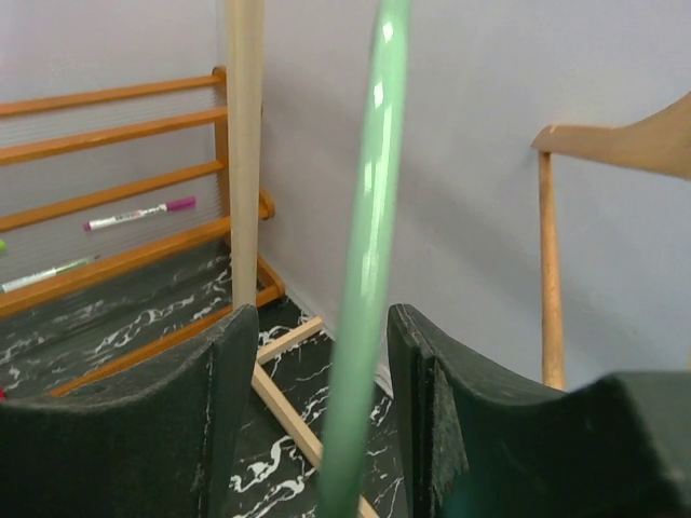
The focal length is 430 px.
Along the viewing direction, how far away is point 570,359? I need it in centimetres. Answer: 41.5cm
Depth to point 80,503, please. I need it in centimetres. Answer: 5.4cm
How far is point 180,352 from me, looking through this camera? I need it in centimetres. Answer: 9.8cm
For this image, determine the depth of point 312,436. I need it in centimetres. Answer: 50.1cm
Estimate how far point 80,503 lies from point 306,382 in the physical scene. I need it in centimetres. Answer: 56.1cm
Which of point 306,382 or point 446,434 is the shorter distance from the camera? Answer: point 446,434
